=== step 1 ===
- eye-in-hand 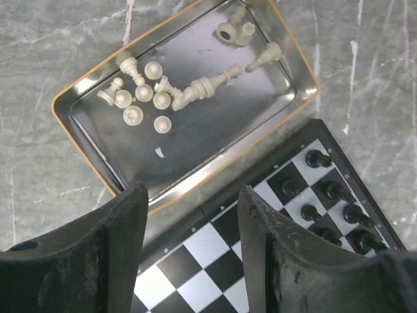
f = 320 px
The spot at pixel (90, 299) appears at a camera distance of 7.4 cm.
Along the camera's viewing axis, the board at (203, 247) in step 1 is 29.5 cm out.
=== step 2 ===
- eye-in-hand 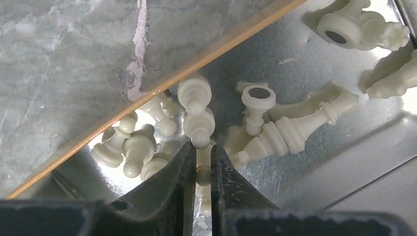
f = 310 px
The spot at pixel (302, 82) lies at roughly 15.2 cm from the camera.
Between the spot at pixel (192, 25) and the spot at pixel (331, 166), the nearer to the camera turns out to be the spot at pixel (192, 25).
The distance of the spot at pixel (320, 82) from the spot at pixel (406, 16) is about 4.8 cm.
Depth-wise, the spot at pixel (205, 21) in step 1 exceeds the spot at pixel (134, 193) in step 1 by 15.9 cm.
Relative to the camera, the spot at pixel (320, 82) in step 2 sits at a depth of 15.2 cm.
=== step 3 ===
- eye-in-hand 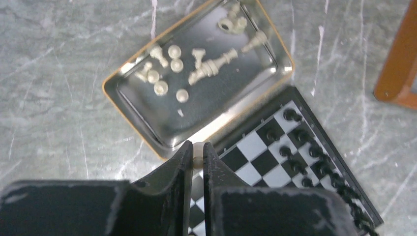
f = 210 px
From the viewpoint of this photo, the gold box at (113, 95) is 24.1 cm away.
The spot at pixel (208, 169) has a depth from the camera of 9.2 cm.
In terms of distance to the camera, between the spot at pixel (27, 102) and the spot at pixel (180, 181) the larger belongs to the spot at pixel (27, 102).
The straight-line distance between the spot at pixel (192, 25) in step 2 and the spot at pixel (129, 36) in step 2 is 3.0 cm.
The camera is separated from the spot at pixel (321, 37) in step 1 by 30.7 cm.
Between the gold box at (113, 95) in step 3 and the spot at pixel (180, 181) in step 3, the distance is 19.5 cm.
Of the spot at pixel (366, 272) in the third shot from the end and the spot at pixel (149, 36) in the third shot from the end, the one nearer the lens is the spot at pixel (366, 272) in the third shot from the end.
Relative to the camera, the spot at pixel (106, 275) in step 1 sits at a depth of 8.6 cm.
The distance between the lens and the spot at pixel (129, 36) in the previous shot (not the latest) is 14.6 cm.
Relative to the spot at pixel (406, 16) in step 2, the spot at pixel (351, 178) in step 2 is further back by 3.3 cm.
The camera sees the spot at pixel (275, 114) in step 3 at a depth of 28.4 cm.
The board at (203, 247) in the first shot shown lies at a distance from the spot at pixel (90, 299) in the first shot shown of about 22.8 cm.
